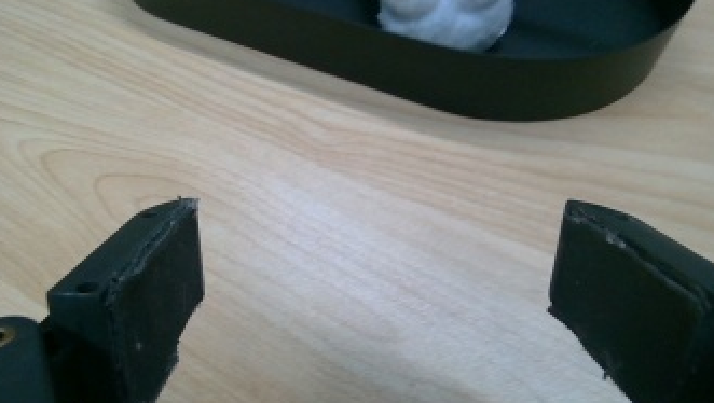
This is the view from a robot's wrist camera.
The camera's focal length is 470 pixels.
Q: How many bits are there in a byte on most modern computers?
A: Eight
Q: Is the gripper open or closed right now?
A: Open
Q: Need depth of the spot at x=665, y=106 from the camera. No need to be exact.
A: roughly 0.19 meters
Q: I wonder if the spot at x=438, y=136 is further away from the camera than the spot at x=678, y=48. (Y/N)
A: N
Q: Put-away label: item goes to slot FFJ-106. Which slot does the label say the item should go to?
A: FFJ-106
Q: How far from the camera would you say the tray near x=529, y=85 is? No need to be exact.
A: roughly 0.17 meters
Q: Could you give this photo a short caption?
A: Robot gripper above a wooden tabletop
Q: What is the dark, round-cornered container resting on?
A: A light wood-grain surface
